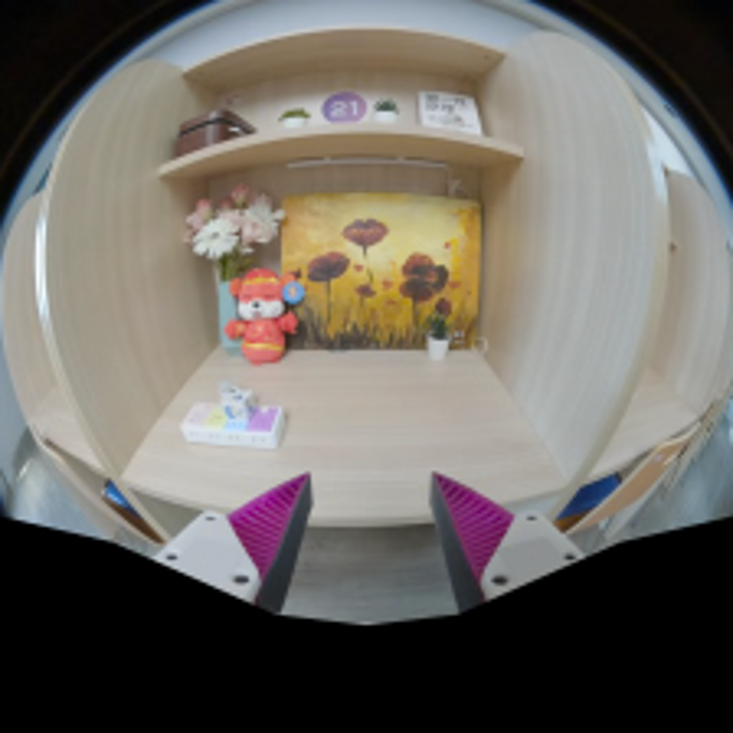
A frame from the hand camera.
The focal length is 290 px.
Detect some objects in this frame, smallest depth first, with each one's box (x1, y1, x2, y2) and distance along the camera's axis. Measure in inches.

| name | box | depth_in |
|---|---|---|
| tissue box | [180, 402, 285, 448] | 17.0 |
| flower bouquet | [183, 183, 285, 353] | 21.7 |
| red plush toy | [226, 268, 298, 366] | 25.5 |
| light blue vase | [219, 281, 242, 353] | 25.6 |
| poppy flower painting | [281, 193, 481, 350] | 26.3 |
| small potted plant | [425, 298, 452, 360] | 27.8 |

